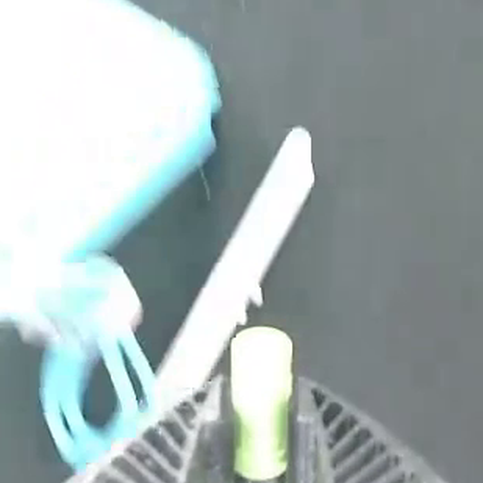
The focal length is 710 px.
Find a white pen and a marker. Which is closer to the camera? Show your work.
White pen: pixel (241, 258), depth ≈ 32.8 cm
Marker: pixel (261, 391), depth ≈ 12.7 cm
Comparison: 12.7 < 32.8
Answer: marker
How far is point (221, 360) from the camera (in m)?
0.319
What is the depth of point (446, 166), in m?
0.358
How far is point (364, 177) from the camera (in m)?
0.351
